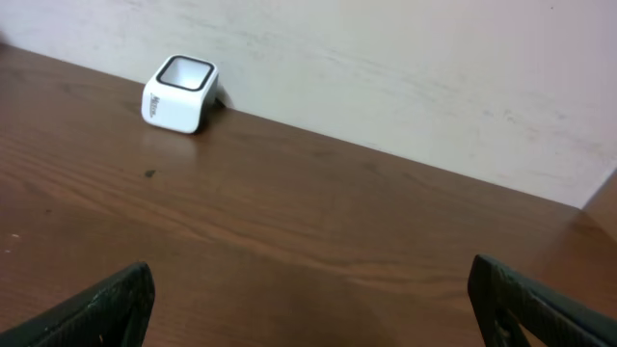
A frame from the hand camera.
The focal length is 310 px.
1. What distance separates the surface at <133, 230> from the camera?
303 mm
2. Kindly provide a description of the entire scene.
A mostly bare brown wooden surface extends towards a plain white wall. A small white, rounded, box-like object with a dark outline around its top stands near the wall on the left. Two dark gripper fingers are visible at the lower corners.
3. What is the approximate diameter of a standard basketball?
About 24 centimetres
4. how far apart the surface at <350, 311> and the table at <289, 230>
112 mm
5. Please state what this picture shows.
The picture shows a small white object with a dark-rimmed square top resting on a brown wooden surface beside a white wall.
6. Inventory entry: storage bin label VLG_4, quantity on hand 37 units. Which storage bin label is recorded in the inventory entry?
VLG_4
7. Say whether the surface at <451, 216> sits closer to the lens than the table at <289, 230> does.
No
8. In three-dimensional space, how far apart are the surface at <364, 103> and the surface at <231, 180>?
305 mm
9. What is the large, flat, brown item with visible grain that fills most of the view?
It is a wooden tabletop or similar wooden surface.
